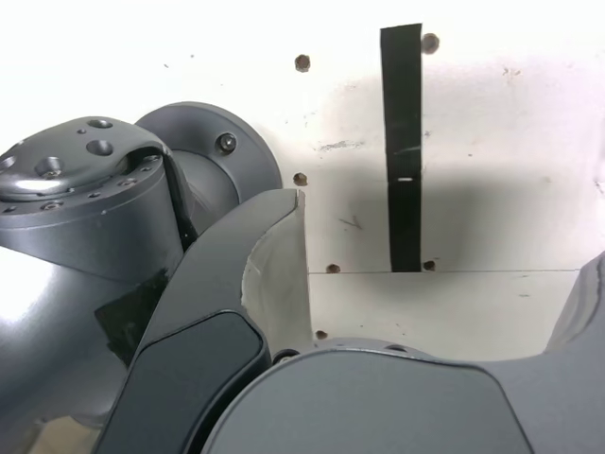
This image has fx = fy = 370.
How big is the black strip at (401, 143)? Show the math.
Real size ≈ 14.8 cm
Edges: (401, 26), (401, 271)
Size in pixels = 271 - 26 = 245 px
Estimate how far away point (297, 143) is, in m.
0.22
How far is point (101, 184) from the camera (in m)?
0.12
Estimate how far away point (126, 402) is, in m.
0.06
